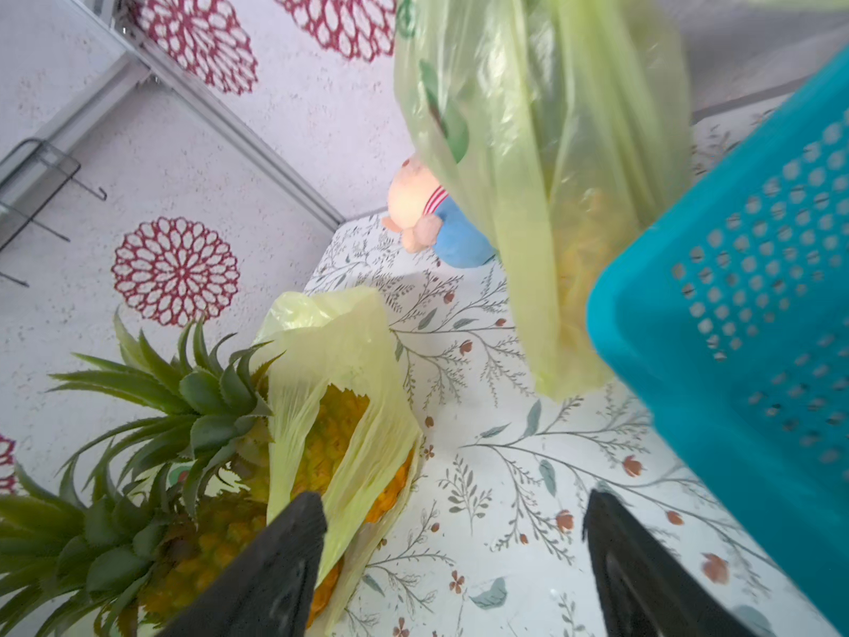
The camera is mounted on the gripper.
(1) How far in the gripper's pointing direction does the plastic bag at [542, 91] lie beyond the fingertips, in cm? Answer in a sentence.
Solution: Along the gripper's pointing direction, the plastic bag at [542, 91] lies ahead of the fingertips by 11.7 centimeters.
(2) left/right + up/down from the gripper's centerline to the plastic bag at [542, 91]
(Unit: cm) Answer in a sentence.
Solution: Relative to where the gripper currently aims, the plastic bag at [542, 91] lies 3.7 centimeters right and 9.9 centimeters up.
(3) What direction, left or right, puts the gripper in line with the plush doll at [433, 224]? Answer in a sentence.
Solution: Relative to the gripper, the plush doll at [433, 224] is on the left.
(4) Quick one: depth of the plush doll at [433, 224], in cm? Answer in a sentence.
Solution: By my estimate, the plush doll at [433, 224] is 34.6 centimeters from the camera.
